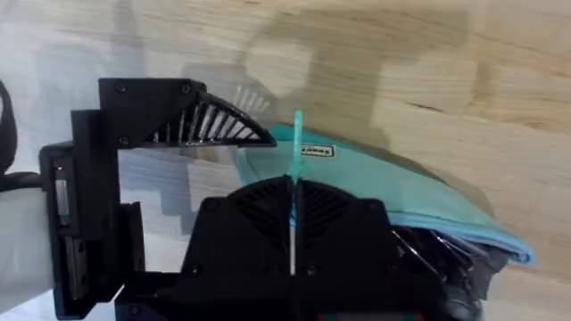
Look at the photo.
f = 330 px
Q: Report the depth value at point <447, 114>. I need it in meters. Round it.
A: about 0.29 m
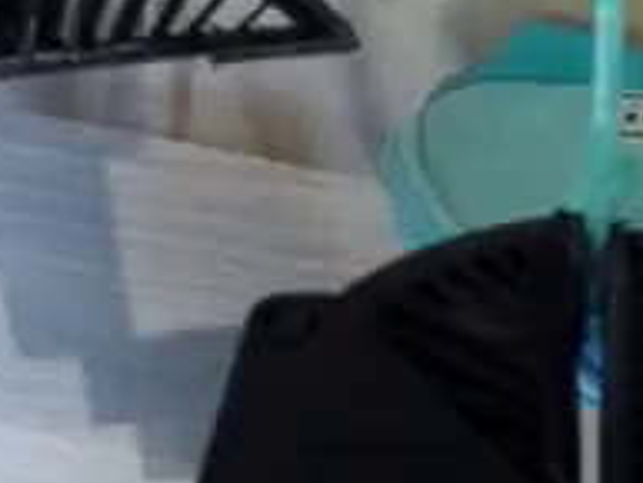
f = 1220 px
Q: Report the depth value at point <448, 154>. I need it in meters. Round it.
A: about 0.24 m
